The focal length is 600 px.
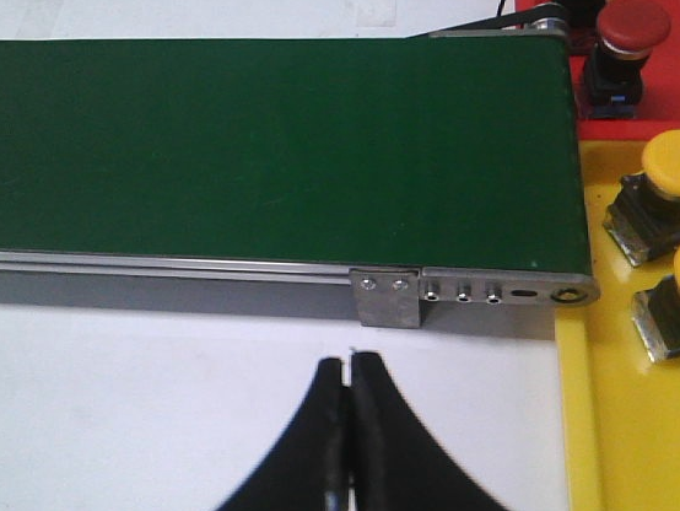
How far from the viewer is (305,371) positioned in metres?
0.34

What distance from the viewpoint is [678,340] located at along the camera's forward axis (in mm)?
291

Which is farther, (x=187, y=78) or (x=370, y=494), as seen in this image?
(x=187, y=78)

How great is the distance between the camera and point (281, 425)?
0.33 metres

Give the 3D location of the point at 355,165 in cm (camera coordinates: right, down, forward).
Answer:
(0.8, -4.6, 31.0)

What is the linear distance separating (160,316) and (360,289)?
13.6 cm

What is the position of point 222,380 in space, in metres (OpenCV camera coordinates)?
(-0.065, 0.069, 0.340)

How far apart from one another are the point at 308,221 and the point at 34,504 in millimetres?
205

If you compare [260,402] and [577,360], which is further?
[260,402]

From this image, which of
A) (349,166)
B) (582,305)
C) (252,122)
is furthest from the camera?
(252,122)

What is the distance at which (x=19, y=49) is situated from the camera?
1.246 feet

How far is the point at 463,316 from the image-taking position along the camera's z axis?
0.34 m

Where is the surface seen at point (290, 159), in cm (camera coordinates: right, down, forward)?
(-2.6, -5.1, 31.6)

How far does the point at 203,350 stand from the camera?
1.146 feet

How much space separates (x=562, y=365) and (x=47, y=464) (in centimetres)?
27.3

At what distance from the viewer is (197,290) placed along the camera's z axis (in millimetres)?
368

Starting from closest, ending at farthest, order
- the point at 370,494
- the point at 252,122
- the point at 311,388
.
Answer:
the point at 370,494 < the point at 311,388 < the point at 252,122

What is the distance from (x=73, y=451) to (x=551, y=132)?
30.3cm

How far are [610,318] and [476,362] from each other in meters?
0.08

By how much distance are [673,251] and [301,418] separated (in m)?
0.31

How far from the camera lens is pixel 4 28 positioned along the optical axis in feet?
1.66

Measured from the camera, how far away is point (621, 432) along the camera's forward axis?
0.991 feet

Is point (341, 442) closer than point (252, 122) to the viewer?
Yes
